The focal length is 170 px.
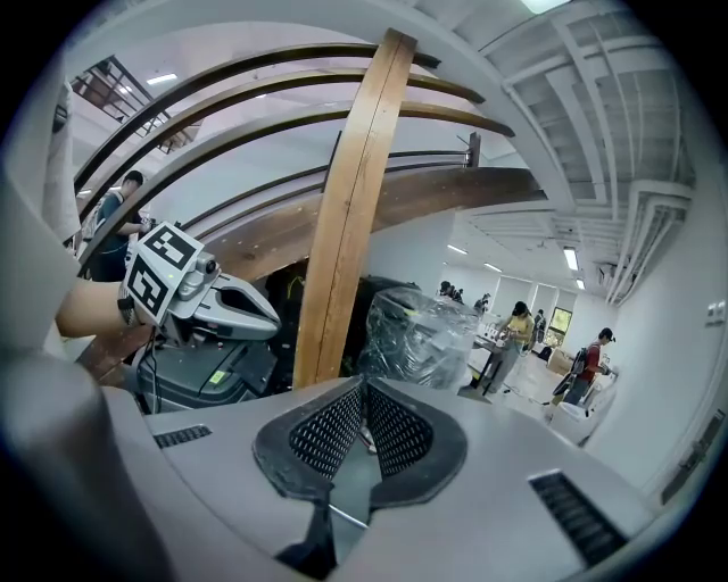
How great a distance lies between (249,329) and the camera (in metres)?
0.181

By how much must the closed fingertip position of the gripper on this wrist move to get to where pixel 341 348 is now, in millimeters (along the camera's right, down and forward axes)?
(-71, 129, 440)

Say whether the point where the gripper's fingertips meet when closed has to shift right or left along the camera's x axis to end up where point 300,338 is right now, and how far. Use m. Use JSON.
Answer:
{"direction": "left", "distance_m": 0.188}

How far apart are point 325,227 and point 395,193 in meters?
0.370

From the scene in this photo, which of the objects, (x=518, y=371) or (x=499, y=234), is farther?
(x=499, y=234)

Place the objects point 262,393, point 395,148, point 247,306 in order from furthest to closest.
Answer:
point 395,148, point 262,393, point 247,306

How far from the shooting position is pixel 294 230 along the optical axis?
54.8 centimetres

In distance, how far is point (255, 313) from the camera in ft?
0.686

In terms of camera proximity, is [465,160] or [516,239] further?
[516,239]

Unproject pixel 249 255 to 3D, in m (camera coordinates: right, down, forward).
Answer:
(-0.397, -0.130, 0.517)

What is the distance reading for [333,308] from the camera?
50.5 cm

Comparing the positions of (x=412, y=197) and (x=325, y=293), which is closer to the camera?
(x=325, y=293)

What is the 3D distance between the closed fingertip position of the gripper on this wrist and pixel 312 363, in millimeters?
483

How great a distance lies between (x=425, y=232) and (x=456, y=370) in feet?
5.835

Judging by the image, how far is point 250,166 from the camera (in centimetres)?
133.8

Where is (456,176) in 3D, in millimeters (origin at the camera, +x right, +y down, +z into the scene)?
(456, -584, 706)

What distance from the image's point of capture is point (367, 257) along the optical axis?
1.964m

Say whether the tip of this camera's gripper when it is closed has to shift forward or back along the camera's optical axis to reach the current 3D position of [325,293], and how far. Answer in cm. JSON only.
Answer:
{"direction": "forward", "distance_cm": 38.0}

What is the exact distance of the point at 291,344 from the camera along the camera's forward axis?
1.091 metres

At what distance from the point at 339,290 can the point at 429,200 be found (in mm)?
576

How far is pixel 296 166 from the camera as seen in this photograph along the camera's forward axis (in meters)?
1.512

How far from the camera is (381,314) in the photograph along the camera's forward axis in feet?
3.418

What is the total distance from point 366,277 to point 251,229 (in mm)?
1438

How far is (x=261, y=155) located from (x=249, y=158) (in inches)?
4.89

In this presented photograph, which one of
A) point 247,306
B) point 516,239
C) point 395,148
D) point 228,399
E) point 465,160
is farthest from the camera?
point 516,239

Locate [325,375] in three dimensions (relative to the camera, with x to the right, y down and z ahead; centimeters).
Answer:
(-13.7, 28.5, 55.1)

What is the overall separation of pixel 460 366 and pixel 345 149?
4.229 feet
